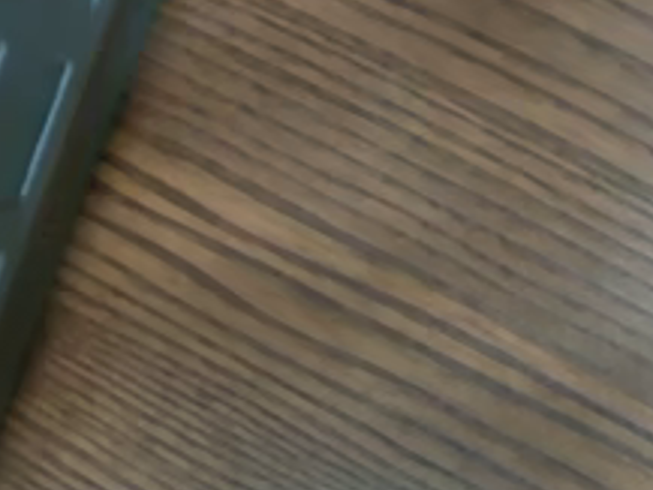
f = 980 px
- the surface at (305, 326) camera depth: 22 centimeters.
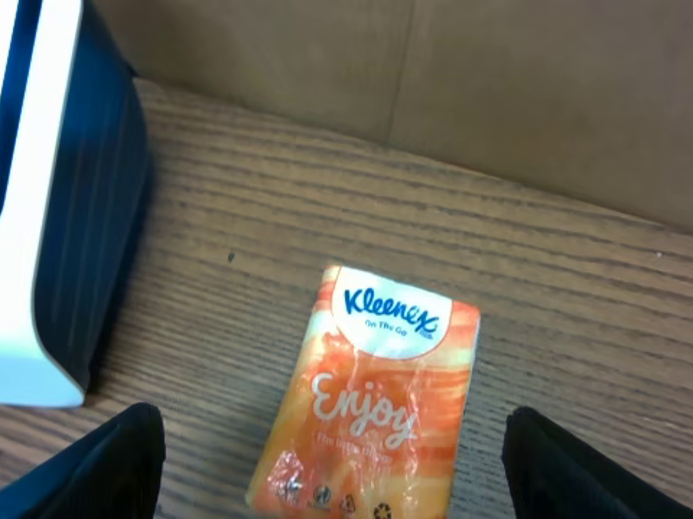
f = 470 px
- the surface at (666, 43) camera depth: 14 centimeters.
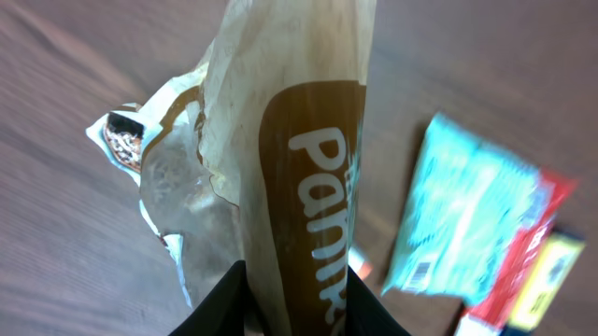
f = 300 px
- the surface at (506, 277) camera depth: 23 centimeters.
